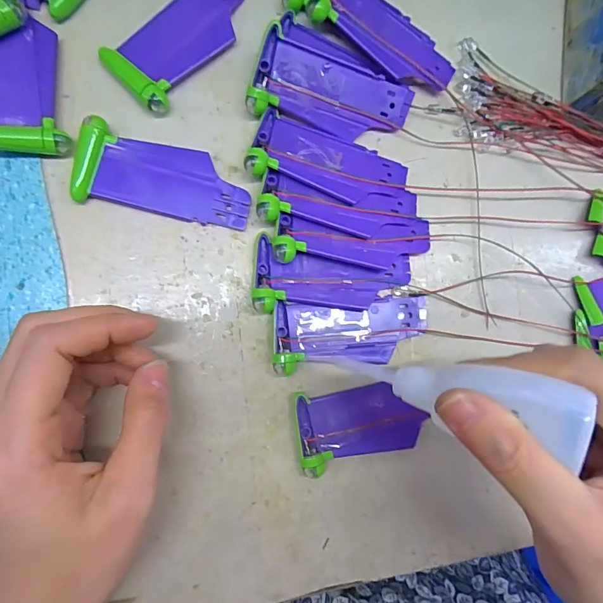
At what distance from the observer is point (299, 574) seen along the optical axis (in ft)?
0.709

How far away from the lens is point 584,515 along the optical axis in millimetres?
123

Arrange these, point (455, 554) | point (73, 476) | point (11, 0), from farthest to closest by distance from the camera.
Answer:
point (455, 554), point (11, 0), point (73, 476)

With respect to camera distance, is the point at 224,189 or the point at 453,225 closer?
the point at 224,189

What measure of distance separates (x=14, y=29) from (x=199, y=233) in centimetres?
13.3

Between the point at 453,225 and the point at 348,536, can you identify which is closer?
the point at 348,536

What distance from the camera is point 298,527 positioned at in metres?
0.218

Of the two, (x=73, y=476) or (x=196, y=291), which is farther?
(x=196, y=291)

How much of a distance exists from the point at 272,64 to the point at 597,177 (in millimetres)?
219

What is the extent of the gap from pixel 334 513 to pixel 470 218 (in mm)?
190

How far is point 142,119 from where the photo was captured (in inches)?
8.61

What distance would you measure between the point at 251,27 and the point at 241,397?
0.212 metres

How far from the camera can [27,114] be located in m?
0.201

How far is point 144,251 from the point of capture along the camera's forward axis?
8.51 inches

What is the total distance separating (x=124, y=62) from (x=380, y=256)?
17.2 cm

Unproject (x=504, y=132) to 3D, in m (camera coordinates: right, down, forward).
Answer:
(0.125, -0.105, 0.247)

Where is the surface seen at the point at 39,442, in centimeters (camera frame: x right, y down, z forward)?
(-9.3, 5.0, 14.2)

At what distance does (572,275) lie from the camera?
0.831ft

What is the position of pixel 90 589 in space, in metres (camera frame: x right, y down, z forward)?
(-0.080, 0.109, 0.152)

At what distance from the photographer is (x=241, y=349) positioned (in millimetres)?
221

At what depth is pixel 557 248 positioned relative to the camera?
10.02 inches

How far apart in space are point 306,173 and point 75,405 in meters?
0.167

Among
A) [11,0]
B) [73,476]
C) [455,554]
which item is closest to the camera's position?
[73,476]
